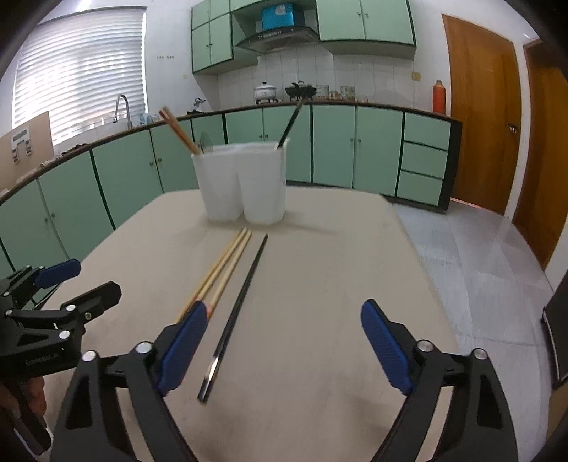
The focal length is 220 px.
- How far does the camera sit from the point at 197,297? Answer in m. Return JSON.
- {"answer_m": 0.221}
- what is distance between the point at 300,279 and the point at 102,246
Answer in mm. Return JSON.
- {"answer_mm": 397}
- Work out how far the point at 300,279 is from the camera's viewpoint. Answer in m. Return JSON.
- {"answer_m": 0.240}
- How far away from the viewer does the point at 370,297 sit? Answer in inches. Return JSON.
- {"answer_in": 8.2}
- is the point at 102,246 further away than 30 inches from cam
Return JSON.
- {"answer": false}
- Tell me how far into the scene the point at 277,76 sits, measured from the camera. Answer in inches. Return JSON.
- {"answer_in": 75.1}
